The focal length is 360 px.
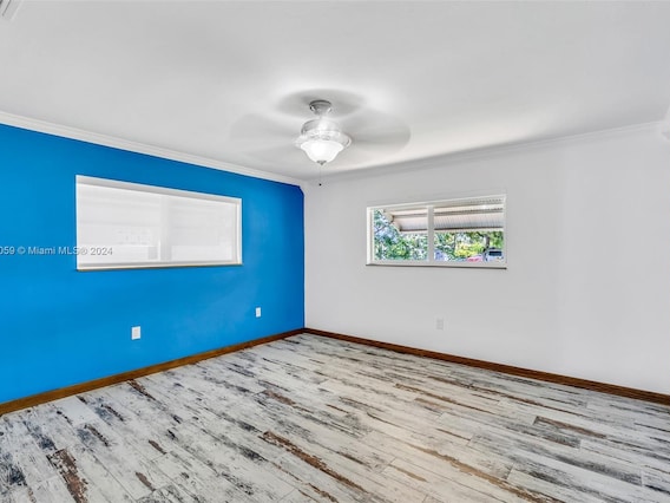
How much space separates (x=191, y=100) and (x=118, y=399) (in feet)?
8.11

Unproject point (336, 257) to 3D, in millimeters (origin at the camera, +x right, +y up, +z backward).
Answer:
(26, -92, -5016)

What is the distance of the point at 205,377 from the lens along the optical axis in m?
3.51

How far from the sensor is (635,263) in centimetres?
295

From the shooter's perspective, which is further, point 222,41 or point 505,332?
point 505,332

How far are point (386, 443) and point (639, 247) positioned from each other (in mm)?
2607

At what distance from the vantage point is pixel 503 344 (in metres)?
3.63

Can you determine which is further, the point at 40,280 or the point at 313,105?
the point at 40,280

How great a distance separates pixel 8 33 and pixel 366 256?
3.77 m

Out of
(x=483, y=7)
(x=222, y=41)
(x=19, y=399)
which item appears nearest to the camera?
(x=483, y=7)

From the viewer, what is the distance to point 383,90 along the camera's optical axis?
2278mm

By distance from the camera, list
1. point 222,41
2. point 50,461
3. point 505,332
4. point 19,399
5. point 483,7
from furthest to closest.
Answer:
point 505,332, point 19,399, point 50,461, point 222,41, point 483,7

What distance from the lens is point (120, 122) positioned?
114 inches

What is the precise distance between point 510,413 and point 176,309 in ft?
10.9

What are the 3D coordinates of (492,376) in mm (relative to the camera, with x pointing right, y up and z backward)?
(1550, -1224, -3496)

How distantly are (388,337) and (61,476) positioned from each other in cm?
333

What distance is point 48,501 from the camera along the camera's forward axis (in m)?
1.81

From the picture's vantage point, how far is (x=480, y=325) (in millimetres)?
3771

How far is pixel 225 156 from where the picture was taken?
393 centimetres

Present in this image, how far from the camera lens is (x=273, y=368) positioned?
3.75 meters

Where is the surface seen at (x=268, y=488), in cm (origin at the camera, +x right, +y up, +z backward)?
(-35, -125, -190)

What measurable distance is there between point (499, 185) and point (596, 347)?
172 centimetres

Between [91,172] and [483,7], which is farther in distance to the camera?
[91,172]
